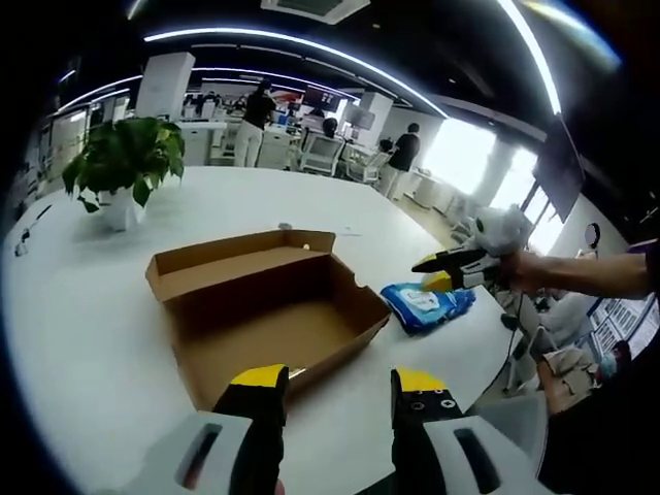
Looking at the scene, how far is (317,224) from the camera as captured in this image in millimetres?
651

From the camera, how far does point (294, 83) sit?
431.5cm

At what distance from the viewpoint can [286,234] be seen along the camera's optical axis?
47.4 centimetres

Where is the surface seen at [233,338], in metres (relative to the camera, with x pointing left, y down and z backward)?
(0.159, 0.108, -0.286)

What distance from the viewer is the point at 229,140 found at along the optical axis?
7.323ft

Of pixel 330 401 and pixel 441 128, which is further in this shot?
pixel 441 128

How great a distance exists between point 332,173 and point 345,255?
2.483 metres

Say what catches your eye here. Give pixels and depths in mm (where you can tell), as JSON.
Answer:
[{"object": "brown cardboard shoe box", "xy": [269, 312], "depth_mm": 348}, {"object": "round white tabletop", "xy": [93, 340]}, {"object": "white pot", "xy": [121, 213]}]

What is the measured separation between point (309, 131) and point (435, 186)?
2.779 m

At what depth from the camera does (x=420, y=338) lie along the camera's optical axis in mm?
414

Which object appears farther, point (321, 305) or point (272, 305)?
point (321, 305)

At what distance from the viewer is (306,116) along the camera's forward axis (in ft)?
8.804

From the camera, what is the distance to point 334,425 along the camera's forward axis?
236 mm

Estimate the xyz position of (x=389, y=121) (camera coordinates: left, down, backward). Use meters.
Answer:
(-1.377, -4.049, -4.933)

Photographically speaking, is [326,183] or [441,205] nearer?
[326,183]

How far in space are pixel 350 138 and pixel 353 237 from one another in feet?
10.632

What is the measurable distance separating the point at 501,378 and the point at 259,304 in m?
1.903

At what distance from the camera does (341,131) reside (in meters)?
3.117
